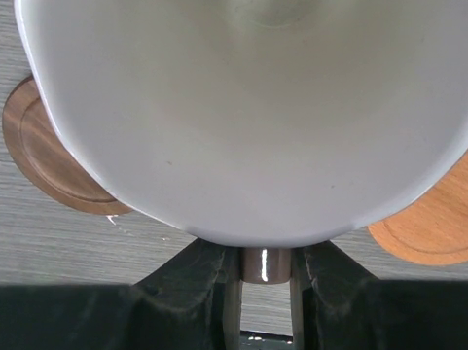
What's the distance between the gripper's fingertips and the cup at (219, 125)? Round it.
Approx. 5 cm.
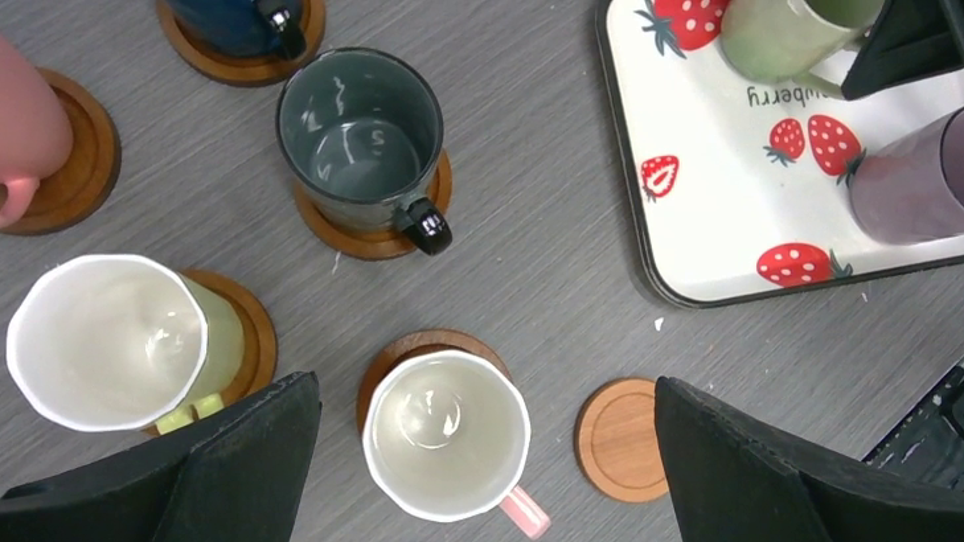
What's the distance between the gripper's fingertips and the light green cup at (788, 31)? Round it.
Approx. 40 cm.
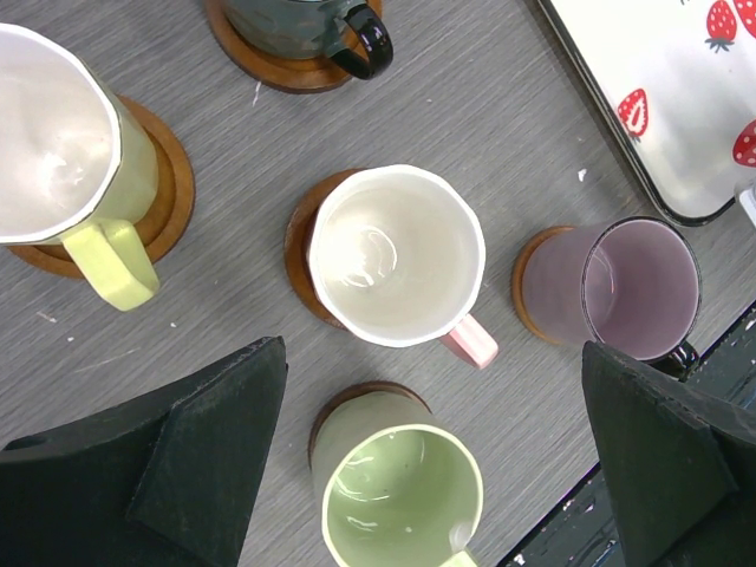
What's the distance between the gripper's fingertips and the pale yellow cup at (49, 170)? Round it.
Approx. 27 cm.
